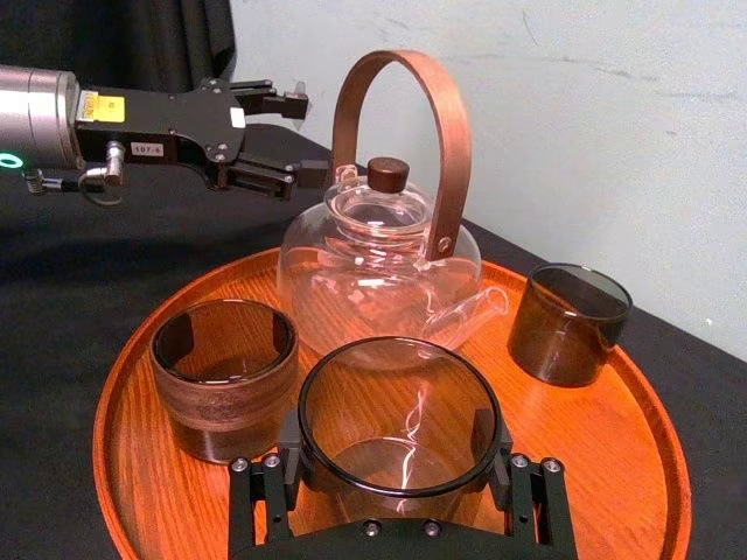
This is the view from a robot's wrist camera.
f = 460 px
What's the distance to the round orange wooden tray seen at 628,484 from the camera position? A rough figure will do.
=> 247 mm.
